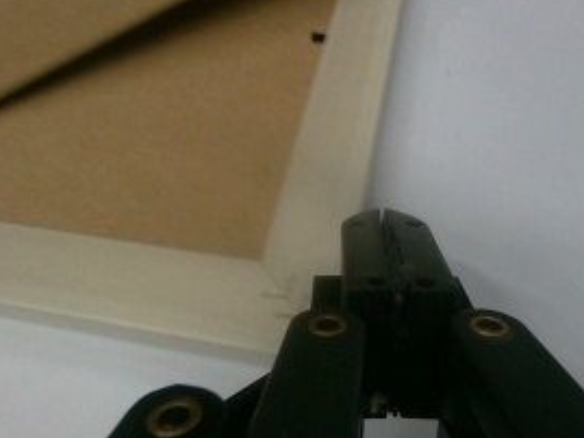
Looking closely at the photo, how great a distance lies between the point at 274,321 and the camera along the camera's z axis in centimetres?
12.0

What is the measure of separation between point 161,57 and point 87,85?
3.0 cm

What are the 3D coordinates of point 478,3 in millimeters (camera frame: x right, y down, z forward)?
(78, -91, 193)

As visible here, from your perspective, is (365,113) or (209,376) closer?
(209,376)

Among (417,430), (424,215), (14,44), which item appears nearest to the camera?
(417,430)

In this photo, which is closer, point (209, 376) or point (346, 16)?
point (209, 376)

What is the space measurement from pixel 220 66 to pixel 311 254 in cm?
9.2

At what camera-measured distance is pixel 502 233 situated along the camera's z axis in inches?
5.47

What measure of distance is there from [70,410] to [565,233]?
5.93 inches

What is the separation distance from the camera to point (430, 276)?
78 mm

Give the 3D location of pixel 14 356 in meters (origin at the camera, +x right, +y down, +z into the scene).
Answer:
(-0.079, 0.040, 0.141)

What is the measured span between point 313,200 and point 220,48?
82mm

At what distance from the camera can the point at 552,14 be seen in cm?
18.5

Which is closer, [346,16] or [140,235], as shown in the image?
[140,235]

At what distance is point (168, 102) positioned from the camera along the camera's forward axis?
0.589 ft

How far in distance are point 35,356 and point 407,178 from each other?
12.2cm

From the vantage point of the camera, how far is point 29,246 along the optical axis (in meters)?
0.153

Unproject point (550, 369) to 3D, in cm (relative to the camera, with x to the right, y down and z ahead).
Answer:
(3.4, 2.0, 5.9)

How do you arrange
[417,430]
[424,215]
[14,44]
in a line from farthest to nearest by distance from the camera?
[14,44]
[424,215]
[417,430]

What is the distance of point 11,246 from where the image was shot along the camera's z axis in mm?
154

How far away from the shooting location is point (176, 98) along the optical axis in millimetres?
180

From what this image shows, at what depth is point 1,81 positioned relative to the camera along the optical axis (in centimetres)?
18.4

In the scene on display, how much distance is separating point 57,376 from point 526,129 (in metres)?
0.166
